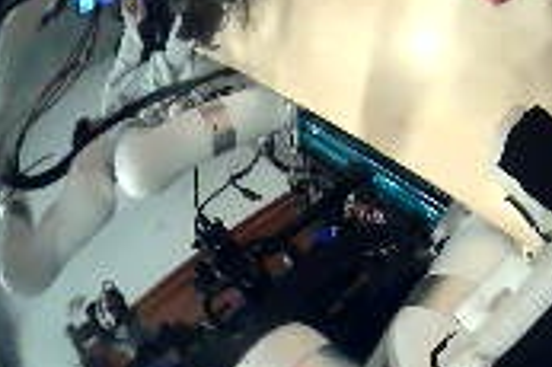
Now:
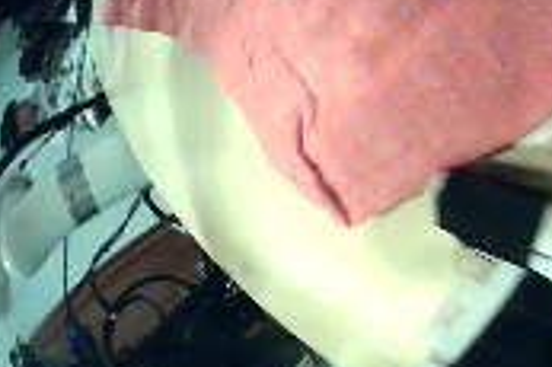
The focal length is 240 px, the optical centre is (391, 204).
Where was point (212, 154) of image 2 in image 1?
[397, 32]
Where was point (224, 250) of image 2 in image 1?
[384, 114]
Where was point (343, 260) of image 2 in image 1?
[485, 57]
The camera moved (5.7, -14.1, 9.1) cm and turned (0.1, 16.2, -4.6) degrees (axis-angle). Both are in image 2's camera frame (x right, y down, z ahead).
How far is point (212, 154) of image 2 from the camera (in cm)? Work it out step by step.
Same point in image 1: (397, 32)
Lens distortion: too large to triangulate
Depth ≈ 10.6 cm
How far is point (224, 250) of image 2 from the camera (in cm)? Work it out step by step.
Same point in image 1: (384, 114)
Lens distortion: too large to triangulate
Depth ≈ 16.1 cm
